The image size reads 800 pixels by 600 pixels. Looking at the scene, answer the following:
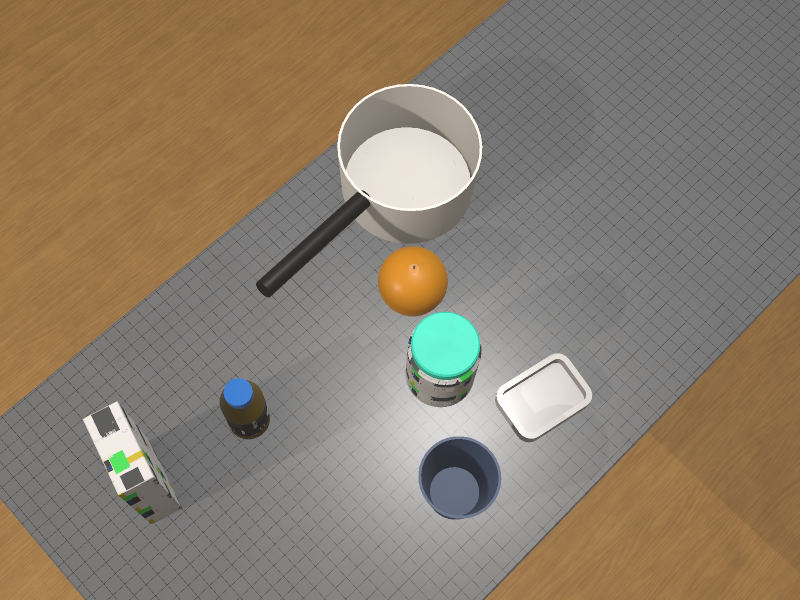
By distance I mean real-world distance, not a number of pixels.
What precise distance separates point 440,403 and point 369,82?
3.928 ft

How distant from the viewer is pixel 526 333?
4.117ft

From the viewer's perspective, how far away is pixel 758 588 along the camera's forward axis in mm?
1872

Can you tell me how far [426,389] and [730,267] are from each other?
421mm

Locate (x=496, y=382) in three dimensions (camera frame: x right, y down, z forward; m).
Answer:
(0.113, 0.096, 1.232)

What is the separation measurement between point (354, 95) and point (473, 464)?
1.239 metres

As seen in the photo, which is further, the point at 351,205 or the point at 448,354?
the point at 351,205

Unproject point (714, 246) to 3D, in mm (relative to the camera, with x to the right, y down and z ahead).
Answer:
(388, -66, 1303)

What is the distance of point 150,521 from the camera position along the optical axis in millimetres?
1149

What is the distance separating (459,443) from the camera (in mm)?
1133

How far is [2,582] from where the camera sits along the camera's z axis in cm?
184.6

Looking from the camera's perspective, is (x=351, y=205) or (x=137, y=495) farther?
(x=351, y=205)

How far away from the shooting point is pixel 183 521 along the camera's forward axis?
116.4cm

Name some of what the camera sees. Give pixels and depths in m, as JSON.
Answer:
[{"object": "pot", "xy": [398, 169], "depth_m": 1.327}, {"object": "jar", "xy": [442, 359], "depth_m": 1.120}]

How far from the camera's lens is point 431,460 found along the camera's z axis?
44.81 inches

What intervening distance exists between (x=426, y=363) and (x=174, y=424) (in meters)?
0.307

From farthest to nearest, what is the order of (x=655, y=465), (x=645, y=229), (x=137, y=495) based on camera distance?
(x=655, y=465), (x=645, y=229), (x=137, y=495)

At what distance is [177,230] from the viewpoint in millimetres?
2102
